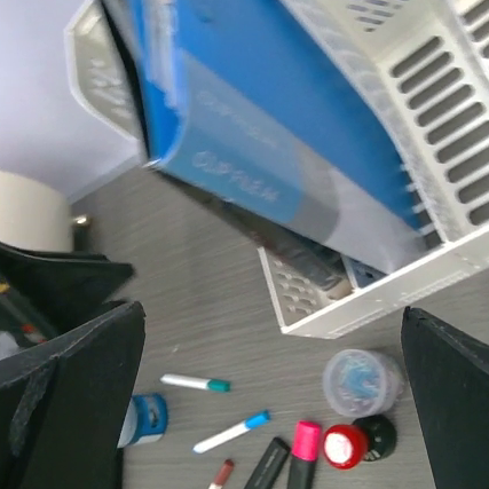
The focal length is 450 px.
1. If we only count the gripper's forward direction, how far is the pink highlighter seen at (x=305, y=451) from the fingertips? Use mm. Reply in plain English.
In the pointing direction, the distance still to close between the jaws and the pink highlighter seen at (x=305, y=451) is 58 mm.
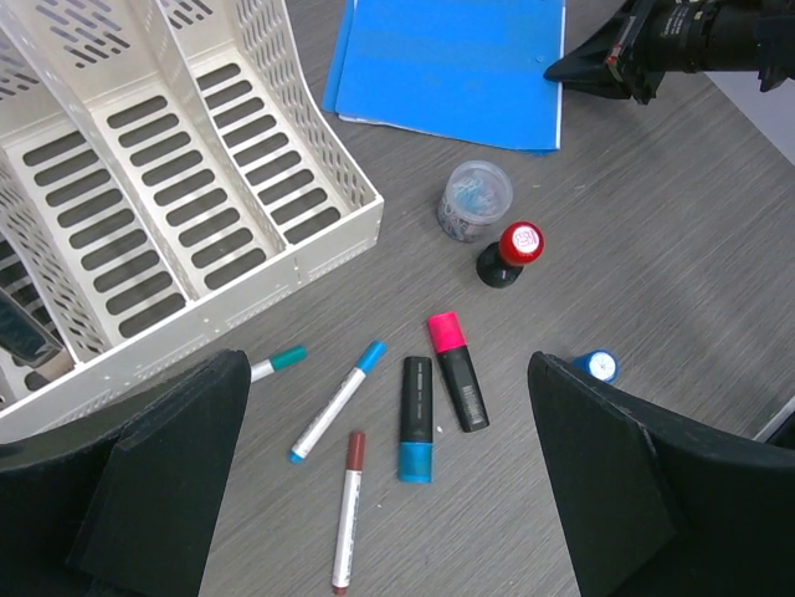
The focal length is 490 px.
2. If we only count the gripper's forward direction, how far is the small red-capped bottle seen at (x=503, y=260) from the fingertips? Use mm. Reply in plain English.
In the pointing direction, the distance still to close between the jaws and the small red-capped bottle seen at (x=503, y=260) is 212 mm.
